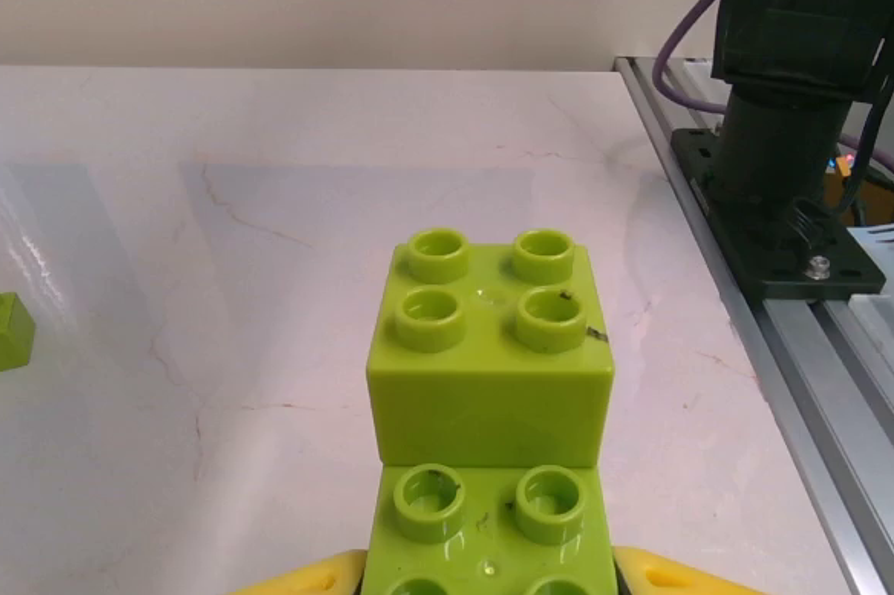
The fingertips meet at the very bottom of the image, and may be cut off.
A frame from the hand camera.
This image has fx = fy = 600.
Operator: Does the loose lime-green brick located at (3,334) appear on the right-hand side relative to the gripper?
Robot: no
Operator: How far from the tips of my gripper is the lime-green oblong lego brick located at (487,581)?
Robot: 23 mm
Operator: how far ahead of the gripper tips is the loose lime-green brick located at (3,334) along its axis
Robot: 157 mm
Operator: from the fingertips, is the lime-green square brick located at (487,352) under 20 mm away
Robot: no
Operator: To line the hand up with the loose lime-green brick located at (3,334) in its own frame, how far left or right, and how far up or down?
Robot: left 201 mm, down 26 mm
